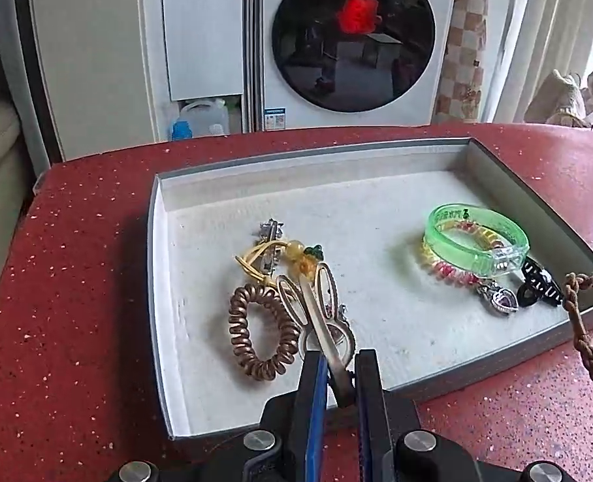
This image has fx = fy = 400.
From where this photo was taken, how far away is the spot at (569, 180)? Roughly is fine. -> Maybe 37 centimetres.
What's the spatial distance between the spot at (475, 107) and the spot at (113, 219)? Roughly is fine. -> Close to 134 centimetres.
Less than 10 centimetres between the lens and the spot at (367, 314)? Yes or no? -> No.
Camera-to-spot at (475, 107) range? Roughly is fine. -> It's 129 centimetres away.
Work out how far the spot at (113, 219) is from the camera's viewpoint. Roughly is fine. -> That's 31 centimetres.
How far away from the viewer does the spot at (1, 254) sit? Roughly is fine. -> Approximately 71 centimetres.
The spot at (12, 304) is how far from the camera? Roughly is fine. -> That's 24 centimetres.
